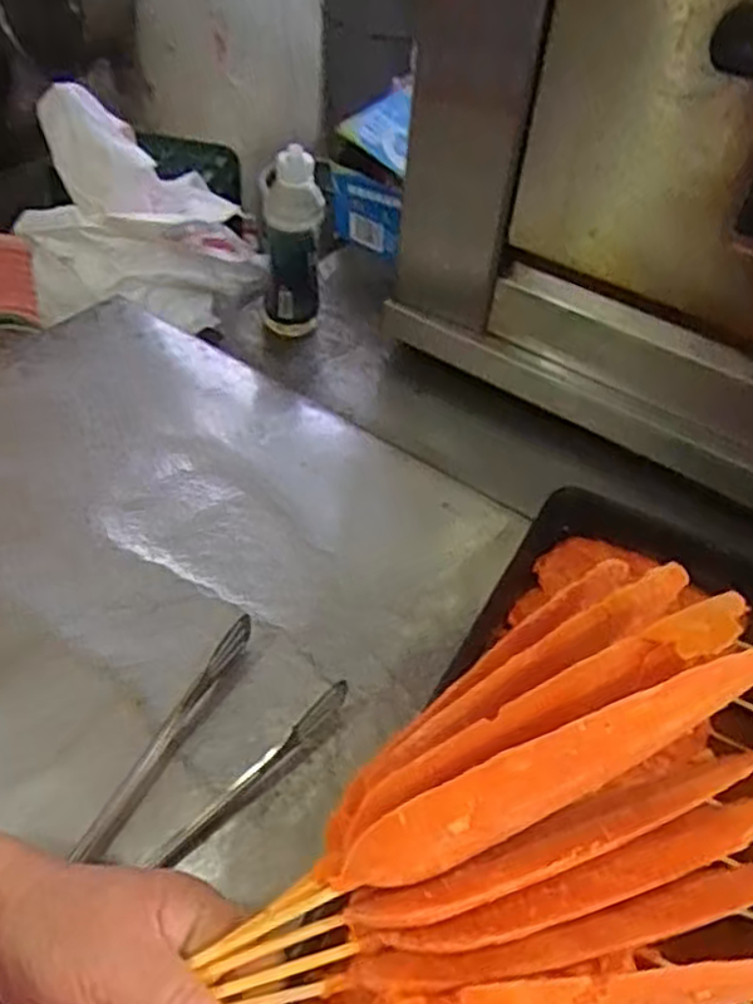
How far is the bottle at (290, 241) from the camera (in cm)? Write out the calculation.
Edges: (294, 144), (294, 338)
Actual span ≈ 24.0 cm
Span in pixels = 338 - 144 = 194 px
Focal length ≈ 840 px
Depth = focal length × actual span / span in pixels = 840 × 24.0 / 194 = 103.9 cm
